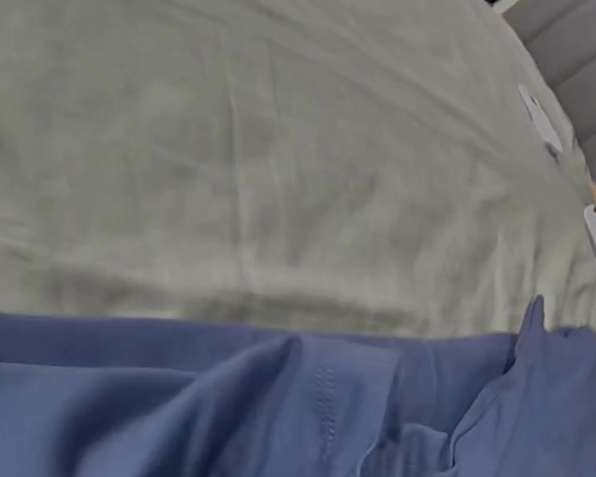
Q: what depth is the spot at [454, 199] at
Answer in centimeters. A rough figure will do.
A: 30 centimeters
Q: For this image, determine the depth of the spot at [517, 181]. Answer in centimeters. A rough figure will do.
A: 42 centimeters
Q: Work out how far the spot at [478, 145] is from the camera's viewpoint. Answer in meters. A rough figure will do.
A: 0.38 meters
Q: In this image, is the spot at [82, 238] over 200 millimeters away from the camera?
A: no
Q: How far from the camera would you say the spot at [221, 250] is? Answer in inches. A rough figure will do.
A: 6 inches
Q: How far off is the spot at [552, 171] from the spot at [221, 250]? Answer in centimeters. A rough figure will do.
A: 55 centimeters
